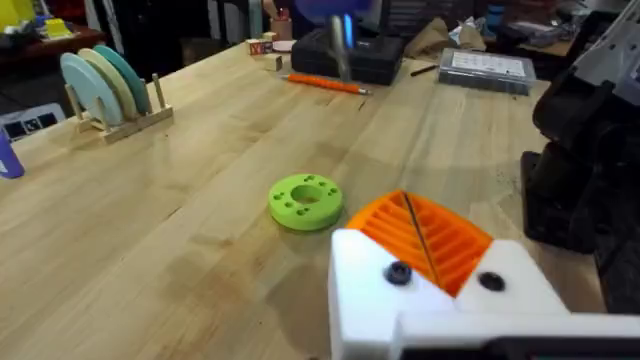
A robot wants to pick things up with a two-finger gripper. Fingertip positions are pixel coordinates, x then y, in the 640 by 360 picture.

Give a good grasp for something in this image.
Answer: [[264, 214], [341, 224]]

